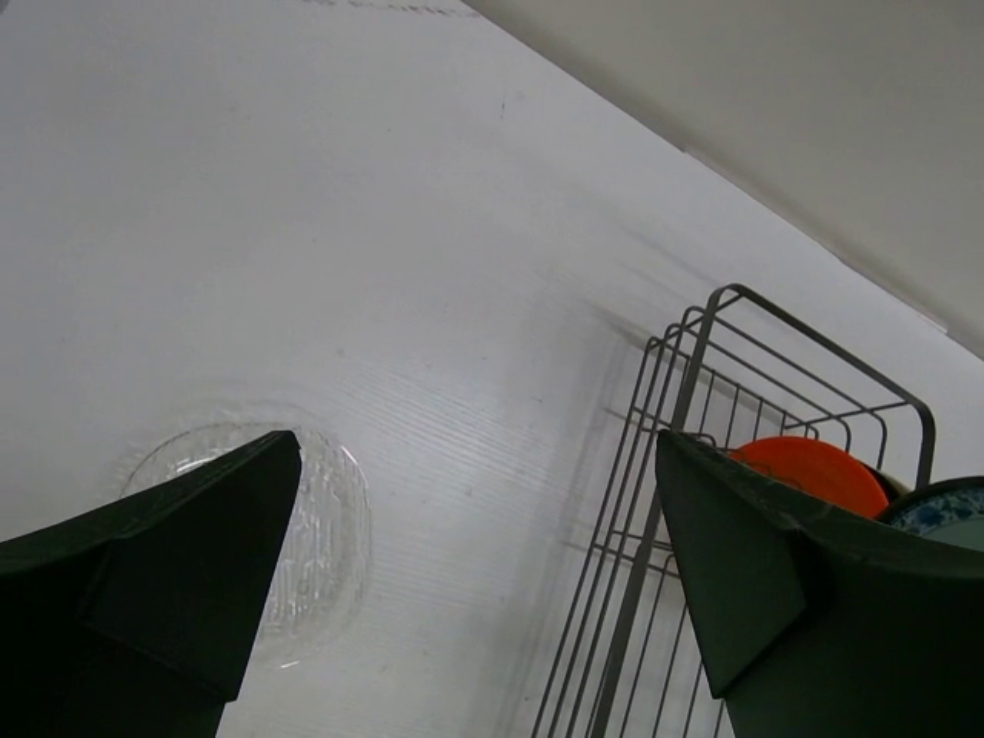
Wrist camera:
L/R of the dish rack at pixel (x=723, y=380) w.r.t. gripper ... Right.
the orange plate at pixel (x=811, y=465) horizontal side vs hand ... Right.
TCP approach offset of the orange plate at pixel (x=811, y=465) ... 14.8 centimeters.
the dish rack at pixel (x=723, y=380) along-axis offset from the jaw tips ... 25.4 centimeters.
